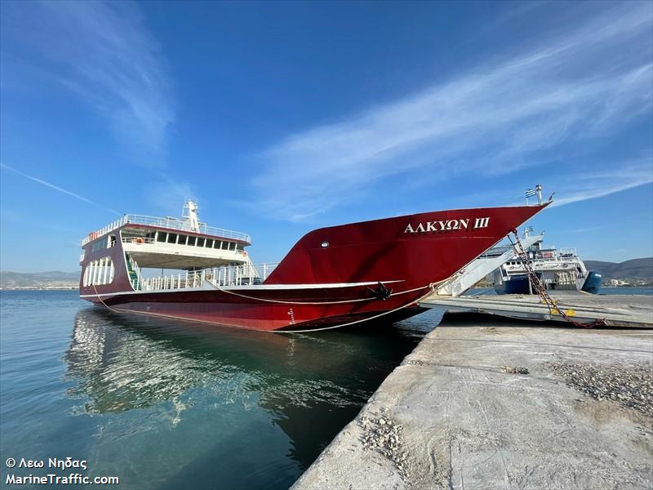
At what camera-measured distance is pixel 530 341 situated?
6.45 metres

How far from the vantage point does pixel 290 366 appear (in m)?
7.49

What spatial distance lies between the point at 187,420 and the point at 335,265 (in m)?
5.69

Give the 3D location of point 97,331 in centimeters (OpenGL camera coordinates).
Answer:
(-1062, -403, -1405)

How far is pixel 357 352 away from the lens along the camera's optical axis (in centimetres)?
870

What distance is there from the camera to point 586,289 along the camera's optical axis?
2855cm

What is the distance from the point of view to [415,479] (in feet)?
6.76

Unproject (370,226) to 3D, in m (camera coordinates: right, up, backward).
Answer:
(1.28, 0.54, -8.84)

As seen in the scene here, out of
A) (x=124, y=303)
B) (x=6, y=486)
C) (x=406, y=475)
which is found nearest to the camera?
(x=406, y=475)

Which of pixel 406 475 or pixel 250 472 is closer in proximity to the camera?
pixel 406 475

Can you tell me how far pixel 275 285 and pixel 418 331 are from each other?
6060 millimetres

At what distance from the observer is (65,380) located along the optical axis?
23.1 feet

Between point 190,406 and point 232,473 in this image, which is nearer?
point 232,473

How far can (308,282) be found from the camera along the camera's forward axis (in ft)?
32.5

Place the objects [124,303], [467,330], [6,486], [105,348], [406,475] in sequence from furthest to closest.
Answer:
[124,303] → [105,348] → [467,330] → [6,486] → [406,475]

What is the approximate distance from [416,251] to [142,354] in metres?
8.80

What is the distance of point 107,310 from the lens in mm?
24844

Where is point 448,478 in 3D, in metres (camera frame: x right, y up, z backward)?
(0.82, -1.58, -2.04)

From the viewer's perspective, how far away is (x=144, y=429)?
459 centimetres

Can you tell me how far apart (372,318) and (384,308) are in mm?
646

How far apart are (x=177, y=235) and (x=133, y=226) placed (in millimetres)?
2328

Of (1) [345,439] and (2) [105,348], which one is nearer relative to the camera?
(1) [345,439]

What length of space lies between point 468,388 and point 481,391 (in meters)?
0.15
